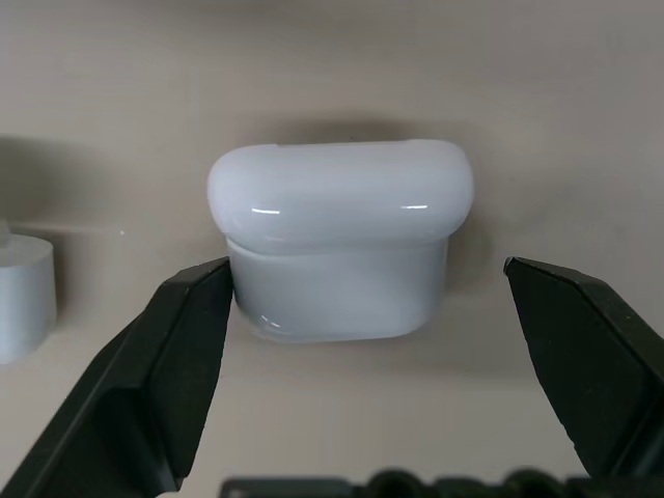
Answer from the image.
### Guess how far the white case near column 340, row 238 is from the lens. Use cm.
Around 7.9 centimeters

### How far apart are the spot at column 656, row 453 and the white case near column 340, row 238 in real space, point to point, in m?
Around 0.060 meters

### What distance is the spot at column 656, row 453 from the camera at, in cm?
Around 5.9 centimeters

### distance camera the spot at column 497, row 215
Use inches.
Around 4.0 inches

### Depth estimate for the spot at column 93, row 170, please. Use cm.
Around 9.6 centimeters

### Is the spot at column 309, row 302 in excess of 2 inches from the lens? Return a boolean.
True

